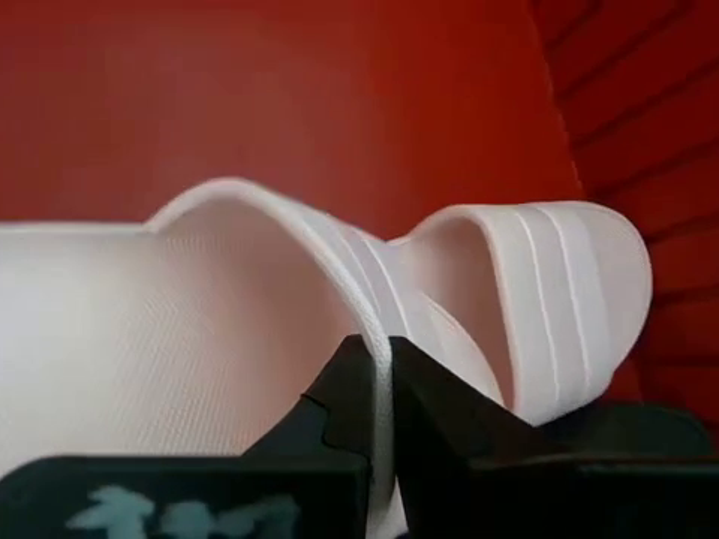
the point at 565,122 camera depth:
0.29 m
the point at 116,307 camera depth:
0.13 m
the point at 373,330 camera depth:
0.09 m
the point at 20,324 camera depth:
0.13 m
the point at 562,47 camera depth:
0.28 m
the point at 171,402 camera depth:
0.13 m
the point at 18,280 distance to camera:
0.13 m
